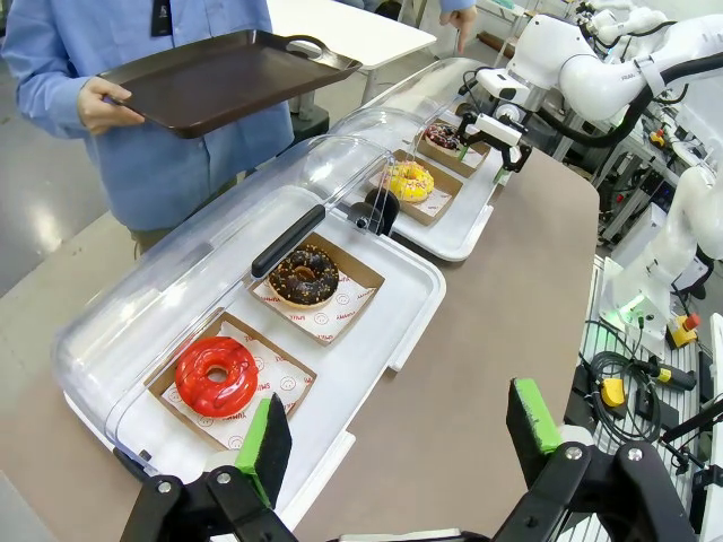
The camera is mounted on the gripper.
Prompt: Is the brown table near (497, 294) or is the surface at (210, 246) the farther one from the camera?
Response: The more distant is the brown table near (497, 294).

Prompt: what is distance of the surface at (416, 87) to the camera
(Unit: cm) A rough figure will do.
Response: Around 62 cm.

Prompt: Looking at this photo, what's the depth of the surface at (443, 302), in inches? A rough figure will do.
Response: Roughly 23 in.

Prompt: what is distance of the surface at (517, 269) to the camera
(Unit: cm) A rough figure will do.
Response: It's roughly 67 cm from the lens.

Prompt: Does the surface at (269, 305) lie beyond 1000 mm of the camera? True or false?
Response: false

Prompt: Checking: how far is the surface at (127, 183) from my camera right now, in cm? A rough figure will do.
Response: Roughly 54 cm.

